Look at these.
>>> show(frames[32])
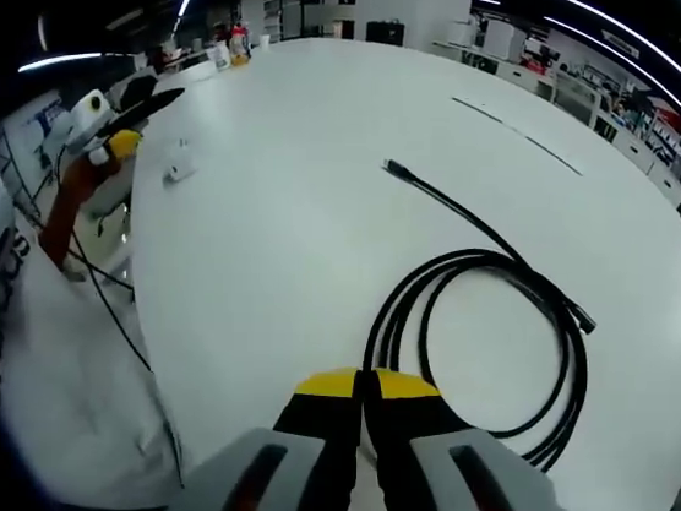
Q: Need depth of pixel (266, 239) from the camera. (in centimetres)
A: 19.6
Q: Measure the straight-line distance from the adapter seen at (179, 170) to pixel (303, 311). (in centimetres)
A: 22.9
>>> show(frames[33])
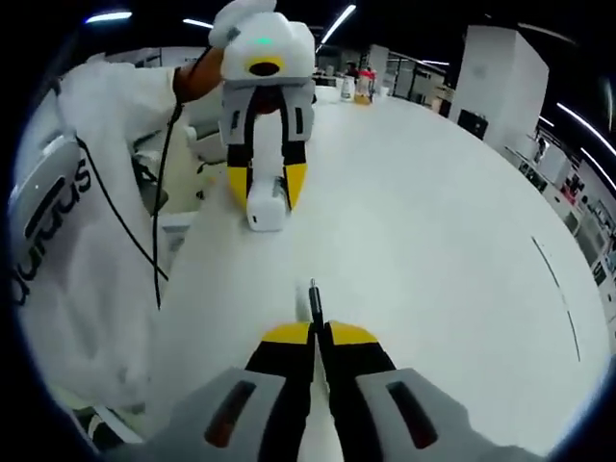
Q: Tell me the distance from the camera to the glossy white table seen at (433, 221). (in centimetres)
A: 22.9
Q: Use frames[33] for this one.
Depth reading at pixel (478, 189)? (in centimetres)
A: 33.0
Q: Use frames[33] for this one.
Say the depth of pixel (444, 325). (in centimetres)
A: 13.7
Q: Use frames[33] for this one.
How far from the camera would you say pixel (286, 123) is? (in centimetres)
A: 17.5
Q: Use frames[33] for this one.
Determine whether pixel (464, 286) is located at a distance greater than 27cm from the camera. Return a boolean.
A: False
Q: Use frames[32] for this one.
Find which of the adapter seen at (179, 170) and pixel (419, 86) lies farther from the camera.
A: pixel (419, 86)
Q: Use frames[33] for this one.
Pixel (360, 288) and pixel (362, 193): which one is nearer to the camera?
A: pixel (360, 288)
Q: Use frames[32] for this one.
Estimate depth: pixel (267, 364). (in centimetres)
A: 13.8
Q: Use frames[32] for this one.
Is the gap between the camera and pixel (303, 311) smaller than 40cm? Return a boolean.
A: True
